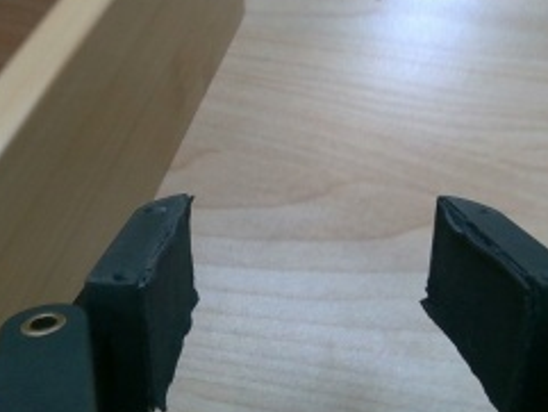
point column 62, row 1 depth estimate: 11.8 cm.
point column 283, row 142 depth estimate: 18.9 cm.
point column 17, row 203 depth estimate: 10.5 cm.
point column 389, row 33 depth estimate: 21.9 cm.
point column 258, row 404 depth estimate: 14.1 cm.
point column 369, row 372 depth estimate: 14.5 cm.
